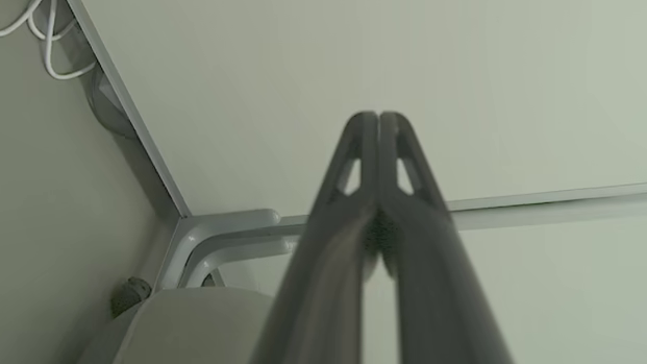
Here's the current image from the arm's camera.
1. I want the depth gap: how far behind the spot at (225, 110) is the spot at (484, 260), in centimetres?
15.1
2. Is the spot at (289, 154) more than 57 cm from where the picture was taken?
yes
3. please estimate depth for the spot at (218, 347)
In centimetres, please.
70.7
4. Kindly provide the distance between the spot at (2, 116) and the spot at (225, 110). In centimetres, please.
29.4
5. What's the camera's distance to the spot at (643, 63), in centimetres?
68.9
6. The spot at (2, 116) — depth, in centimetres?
71.3
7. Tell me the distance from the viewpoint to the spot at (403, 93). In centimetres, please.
77.8
